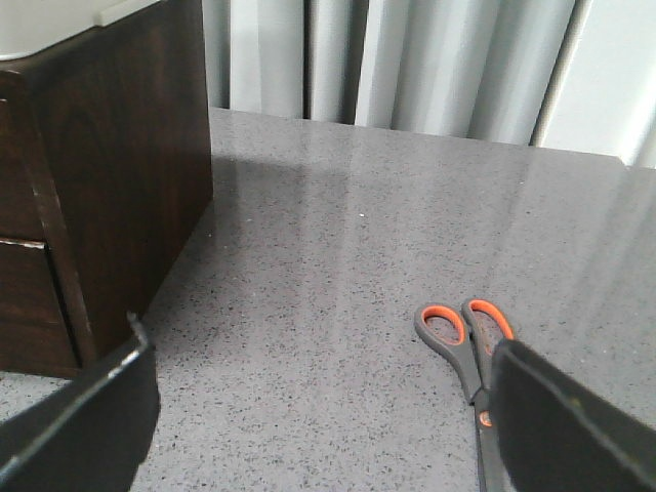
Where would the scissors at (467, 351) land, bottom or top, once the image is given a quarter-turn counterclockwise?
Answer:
Top.
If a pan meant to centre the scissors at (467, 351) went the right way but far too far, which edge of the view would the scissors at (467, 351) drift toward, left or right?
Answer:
Left.
